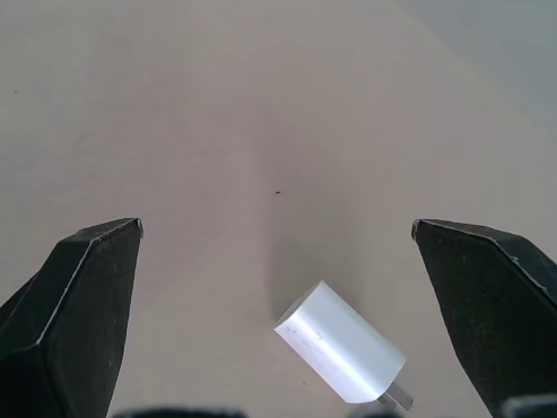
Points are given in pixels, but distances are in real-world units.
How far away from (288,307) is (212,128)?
0.102 m

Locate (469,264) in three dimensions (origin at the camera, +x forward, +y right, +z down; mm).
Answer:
(85, 35, 10)

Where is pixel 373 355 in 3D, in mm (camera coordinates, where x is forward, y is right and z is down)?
(181, 37, 57)

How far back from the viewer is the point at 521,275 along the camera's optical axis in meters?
0.072

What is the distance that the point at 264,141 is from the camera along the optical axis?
24.2 centimetres

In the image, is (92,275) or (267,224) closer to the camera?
(92,275)

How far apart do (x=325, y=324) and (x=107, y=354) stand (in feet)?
0.389

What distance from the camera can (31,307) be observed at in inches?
2.40

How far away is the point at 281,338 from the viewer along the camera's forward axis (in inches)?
7.89

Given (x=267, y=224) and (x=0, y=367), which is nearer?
(x=0, y=367)

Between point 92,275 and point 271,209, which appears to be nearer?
point 92,275

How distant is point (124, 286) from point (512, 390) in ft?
0.233

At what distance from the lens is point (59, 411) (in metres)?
0.060

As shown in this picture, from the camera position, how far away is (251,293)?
0.204m

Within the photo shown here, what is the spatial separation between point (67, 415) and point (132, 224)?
0.046 meters

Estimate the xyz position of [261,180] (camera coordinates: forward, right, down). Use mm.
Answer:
(231, -9, -15)

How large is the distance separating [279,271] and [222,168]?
0.060 metres

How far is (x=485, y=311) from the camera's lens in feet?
0.264

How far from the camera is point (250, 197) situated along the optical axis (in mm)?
225

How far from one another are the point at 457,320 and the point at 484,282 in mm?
13

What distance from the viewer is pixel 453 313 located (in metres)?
0.092
